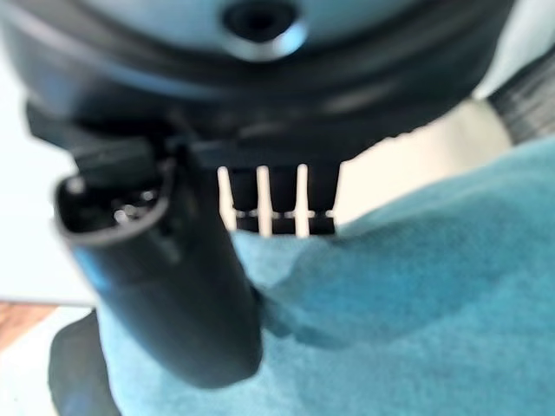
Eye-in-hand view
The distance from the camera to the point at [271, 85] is 5 centimeters.
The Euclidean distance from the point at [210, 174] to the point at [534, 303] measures 12 centimeters.
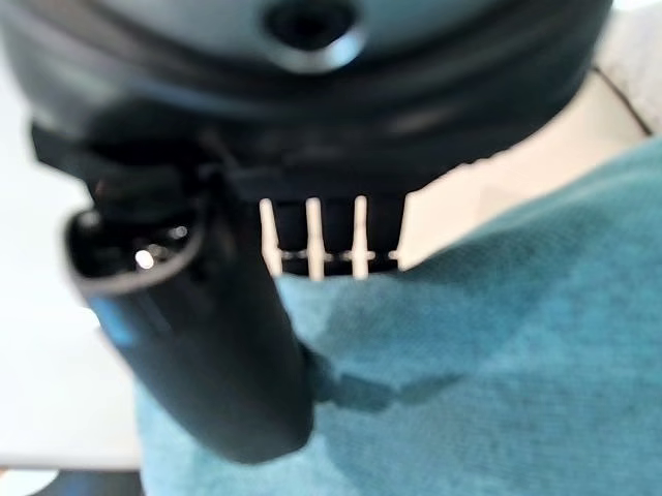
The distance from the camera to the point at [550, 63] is 5 centimeters.
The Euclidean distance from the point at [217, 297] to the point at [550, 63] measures 7 centimeters.
